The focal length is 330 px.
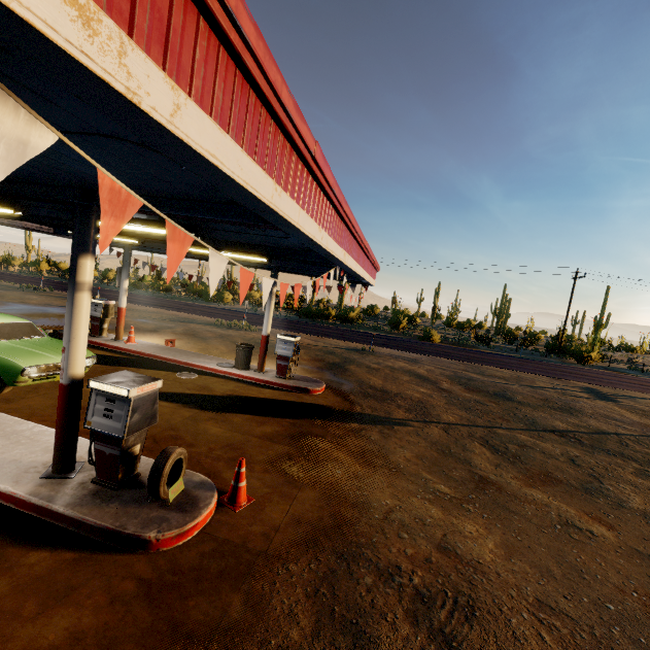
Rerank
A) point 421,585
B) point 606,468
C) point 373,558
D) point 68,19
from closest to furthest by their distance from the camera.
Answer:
point 68,19 < point 421,585 < point 373,558 < point 606,468

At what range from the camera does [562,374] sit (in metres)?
20.9

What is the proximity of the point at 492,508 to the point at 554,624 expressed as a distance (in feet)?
7.30

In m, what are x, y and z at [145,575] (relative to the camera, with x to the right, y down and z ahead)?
(-2.00, 2.79, 3.68)

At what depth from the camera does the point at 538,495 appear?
6698mm

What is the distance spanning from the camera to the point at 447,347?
26.8m

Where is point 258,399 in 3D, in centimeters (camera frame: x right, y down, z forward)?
(-200, 221, 981)

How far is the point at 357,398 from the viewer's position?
11.5 m

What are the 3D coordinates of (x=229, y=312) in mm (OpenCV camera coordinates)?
(-8706, -1126, 29890)

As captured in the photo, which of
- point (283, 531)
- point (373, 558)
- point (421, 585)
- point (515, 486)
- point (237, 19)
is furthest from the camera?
point (515, 486)

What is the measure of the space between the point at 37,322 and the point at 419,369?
59.6 feet

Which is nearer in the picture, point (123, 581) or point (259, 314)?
point (123, 581)

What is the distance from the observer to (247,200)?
2.48 metres

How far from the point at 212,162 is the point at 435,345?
27.2m

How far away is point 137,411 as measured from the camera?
460 centimetres

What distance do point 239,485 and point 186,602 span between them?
1656mm

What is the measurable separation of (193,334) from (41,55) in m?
17.7

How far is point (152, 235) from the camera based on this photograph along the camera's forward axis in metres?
8.54

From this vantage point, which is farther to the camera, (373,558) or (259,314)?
(259,314)

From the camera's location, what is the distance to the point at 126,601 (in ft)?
11.0

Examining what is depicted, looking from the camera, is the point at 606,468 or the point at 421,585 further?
the point at 606,468

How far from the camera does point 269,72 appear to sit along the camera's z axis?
2028 millimetres

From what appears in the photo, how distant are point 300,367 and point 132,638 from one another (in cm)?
1145
